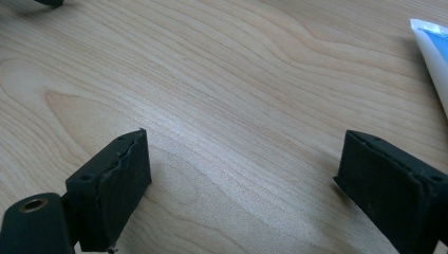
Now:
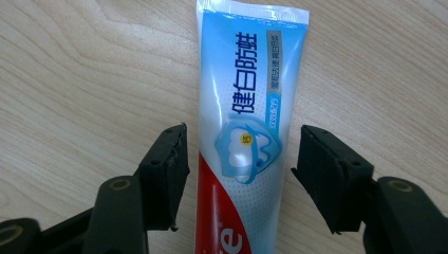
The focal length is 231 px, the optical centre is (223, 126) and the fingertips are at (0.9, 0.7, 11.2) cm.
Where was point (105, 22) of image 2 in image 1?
[313, 40]
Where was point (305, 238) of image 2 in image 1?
out of view
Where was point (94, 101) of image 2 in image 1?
[308, 95]
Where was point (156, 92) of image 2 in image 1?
[373, 93]
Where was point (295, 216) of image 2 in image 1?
out of view
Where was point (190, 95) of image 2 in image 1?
[410, 97]
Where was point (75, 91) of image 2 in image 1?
[287, 86]
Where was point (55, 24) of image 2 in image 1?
[268, 38]
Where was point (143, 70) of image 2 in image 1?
[354, 75]
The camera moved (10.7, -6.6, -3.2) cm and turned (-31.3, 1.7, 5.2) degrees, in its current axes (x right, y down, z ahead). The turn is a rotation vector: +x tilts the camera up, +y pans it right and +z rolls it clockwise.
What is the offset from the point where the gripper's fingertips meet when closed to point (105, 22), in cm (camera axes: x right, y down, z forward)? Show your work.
In image 1: (313, 40)
Lens distortion: small
Corrected for the turn = (313, 40) rotated by (31.3, -1.7, -5.2) degrees = (330, -178)
Parallax in x = 330 - 105 = 225 px
Pixels from centre = 330 - 223 = 107 px
Depth = (focal length × move right - pixels from centre × move ahead) / parallax = (231 × 10.7 - 107 × (-3.2)) / 225 = (2471.7 - (-342.4)) / 225 = 2814.1 / 225 = 12.5 cm
Right of the camera = (x - centre x) × depth / focal length = (105 - 223) × 12.5 / 231 = -6.4 cm
Down from the camera = (y - centre y) × depth / focal length = (22 - 126) × 12.5 / 231 = -5.6 cm
Offset = (right, down, depth) - fingertips = (-6.4, -5.6, 12.5) - (0.9, 0.7, 11.2) = (-7.3, -6.3, 1.3) cm
Would the fingertips close on that exact spot? no
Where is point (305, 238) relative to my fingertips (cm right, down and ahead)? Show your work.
In image 1: out of view, so can't triangulate
Depth by eye ≈ 12.9 cm
Right of the camera = (x - centre x) × depth / focal length = (305 - 223) × 12.9 / 231 = 4.6 cm
Down from the camera = (y - centre y) × depth / focal length = (238 - 126) × 12.9 / 231 = 6.3 cm
Offset = (right, down, depth) - fingertips = (4.6, 6.3, 12.9) - (0.9, 0.7, 11.2) = (3.7, 5.6, 1.7) cm
Would the fingertips close on that exact spot? no
